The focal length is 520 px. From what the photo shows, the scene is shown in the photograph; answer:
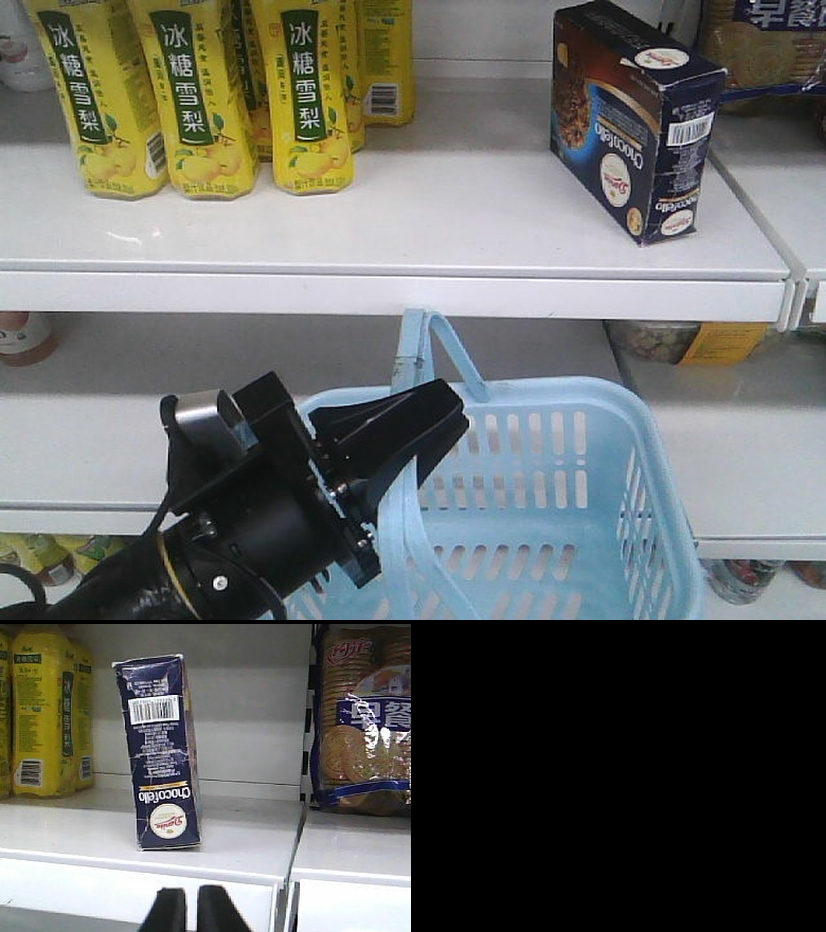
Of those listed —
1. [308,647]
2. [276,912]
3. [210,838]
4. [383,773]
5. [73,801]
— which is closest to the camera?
[276,912]

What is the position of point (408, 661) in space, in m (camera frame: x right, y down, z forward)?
(0.190, -0.109, 0.507)

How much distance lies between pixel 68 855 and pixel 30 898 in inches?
1.32

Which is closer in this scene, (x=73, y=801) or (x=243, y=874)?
(x=243, y=874)

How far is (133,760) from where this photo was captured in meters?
0.325

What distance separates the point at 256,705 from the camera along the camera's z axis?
618 mm

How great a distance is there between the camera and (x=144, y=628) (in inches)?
25.03

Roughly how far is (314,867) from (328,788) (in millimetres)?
248

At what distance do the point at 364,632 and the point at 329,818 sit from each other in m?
0.192

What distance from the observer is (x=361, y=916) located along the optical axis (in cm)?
25.8

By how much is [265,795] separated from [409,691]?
7.90 inches

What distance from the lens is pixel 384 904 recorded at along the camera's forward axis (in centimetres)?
25.7

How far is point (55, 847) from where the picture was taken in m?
0.336

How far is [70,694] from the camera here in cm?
57.8

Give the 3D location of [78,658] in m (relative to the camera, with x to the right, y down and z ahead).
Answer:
(-0.146, -0.138, 0.605)

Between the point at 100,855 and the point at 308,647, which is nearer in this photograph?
the point at 100,855

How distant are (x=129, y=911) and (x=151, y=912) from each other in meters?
0.207

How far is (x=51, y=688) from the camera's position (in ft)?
1.792

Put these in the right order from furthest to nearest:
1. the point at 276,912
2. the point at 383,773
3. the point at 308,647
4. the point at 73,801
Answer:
the point at 308,647 > the point at 73,801 > the point at 383,773 > the point at 276,912

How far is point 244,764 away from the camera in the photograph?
2.062 feet

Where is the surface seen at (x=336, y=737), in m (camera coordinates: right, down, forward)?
(0.126, -0.039, 0.516)

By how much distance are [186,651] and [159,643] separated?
3.6 centimetres

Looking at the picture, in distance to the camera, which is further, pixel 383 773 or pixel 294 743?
pixel 294 743
